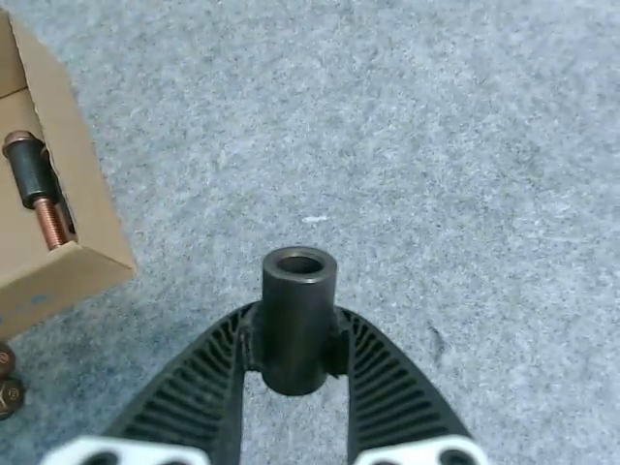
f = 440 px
distance from camera to point column 279, row 51? Answer in a sentence.
Answer: The distance from the camera to point column 279, row 51 comes out to 26.4 centimetres.
distance from camera to point column 338, row 446? Answer in a sentence.
Answer: The distance from the camera to point column 338, row 446 comes out to 20.0 centimetres.
distance from camera to point column 415, row 405? Answer in a sentence.
Answer: The distance from the camera to point column 415, row 405 comes out to 8.7 centimetres.
distance from camera to point column 289, row 213? Answer in a sentence.
Answer: The distance from the camera to point column 289, row 213 comes out to 23.4 centimetres.
